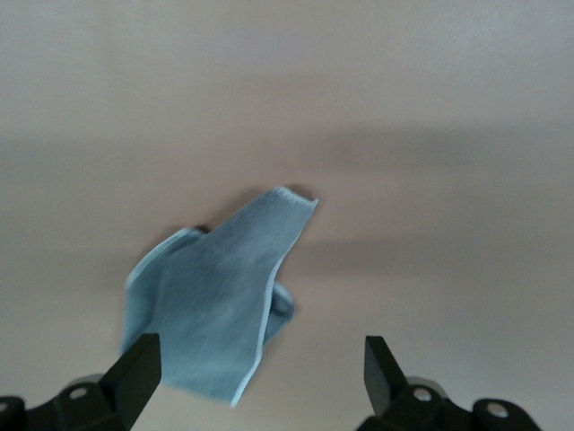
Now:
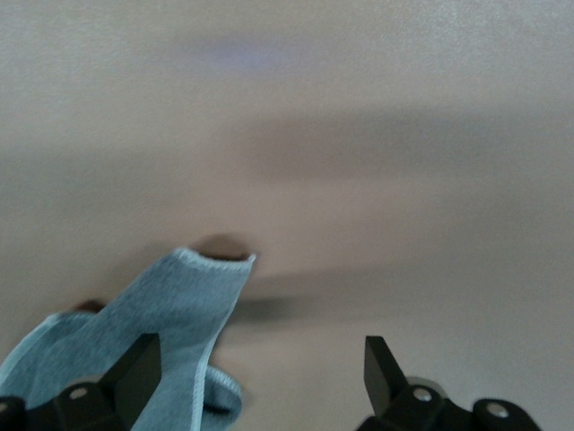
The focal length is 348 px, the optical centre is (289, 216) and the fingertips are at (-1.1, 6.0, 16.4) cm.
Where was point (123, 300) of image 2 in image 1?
[238, 218]
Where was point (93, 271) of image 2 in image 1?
[207, 202]
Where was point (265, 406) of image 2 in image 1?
[307, 320]
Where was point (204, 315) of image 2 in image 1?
[284, 235]
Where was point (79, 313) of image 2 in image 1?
[195, 231]
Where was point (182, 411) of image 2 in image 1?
[257, 307]
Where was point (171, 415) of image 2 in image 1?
[250, 308]
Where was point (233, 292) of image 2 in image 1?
[302, 222]
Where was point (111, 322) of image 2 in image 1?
[230, 232]
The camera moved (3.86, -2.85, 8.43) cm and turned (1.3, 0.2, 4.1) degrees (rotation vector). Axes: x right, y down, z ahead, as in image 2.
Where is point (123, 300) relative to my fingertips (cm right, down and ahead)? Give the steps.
Same point in image 1: (238, 218)
Lens distortion: small
With the camera's turn undone = (238, 218) rotated by (-1.3, -0.2, -4.1) degrees = (237, 230)
Disparity in x = 237 - 123 = 114 px
Pixels from centre = 237 - 289 = -52 px
Depth = (focal length * move right - pixels from centre * move ahead) / disparity = (348 * 3.86 - (-52) * 8.43) / 114 = (1343.28 - (-438.36)) / 114 = 1781.64 / 114 = 15.6 cm
Right of the camera = (x - centre x) * depth / focal length = (123 - 289) * 15.6 / 348 = -7.4 cm
Down from the camera = (y - centre y) * depth / focal length = (300 - 216) * 15.6 / 348 = 3.8 cm
Offset = (right, down, depth) - fingertips = (-7.4, 3.8, 15.6) - (-1.1, 6.0, 16.4) = (-6.3, -2.2, -0.8) cm
Between the fingers? no
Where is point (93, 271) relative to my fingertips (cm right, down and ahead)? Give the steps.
Same point in image 1: (207, 202)
Lens distortion: small
With the camera's turn undone = (207, 202) rotated by (-1.3, -0.2, -4.1) degrees = (205, 216)
Disparity in x = 205 - 93 = 112 px
Pixels from centre = 205 - 289 = -84 px
Depth = (focal length * move right - pixels from centre * move ahead) / disparity = (348 * 3.86 - (-84) * 8.43) / 112 = (1343.28 - (-708.12)) / 112 = 2051.4 / 112 = 18.3 cm
Right of the camera = (x - centre x) * depth / focal length = (93 - 289) * 18.3 / 348 = -10.3 cm
Down from the camera = (y - centre y) * depth / focal length = (271 - 216) * 18.3 / 348 = 2.9 cm
Offset = (right, down, depth) - fingertips = (-10.3, 2.9, 18.3) - (-1.1, 6.0, 16.4) = (-9.2, -3.1, 1.9) cm
Between the fingers? no
